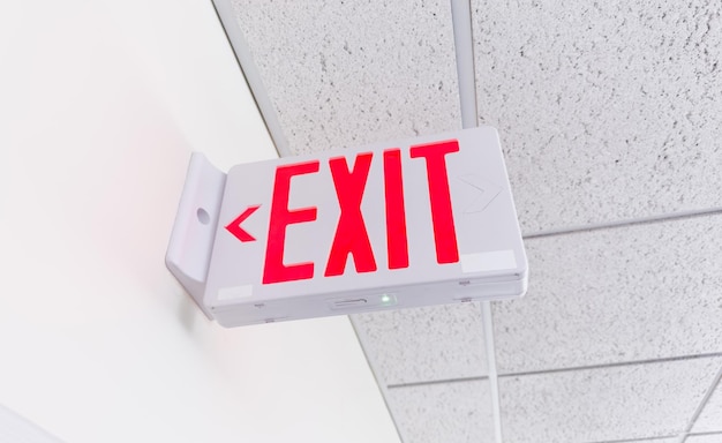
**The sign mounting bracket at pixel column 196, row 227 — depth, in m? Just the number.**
0.628

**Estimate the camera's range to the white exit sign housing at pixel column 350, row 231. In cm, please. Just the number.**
61.9

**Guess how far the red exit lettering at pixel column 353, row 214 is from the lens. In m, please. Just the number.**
0.634

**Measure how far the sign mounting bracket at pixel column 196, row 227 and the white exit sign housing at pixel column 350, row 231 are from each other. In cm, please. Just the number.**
13.8

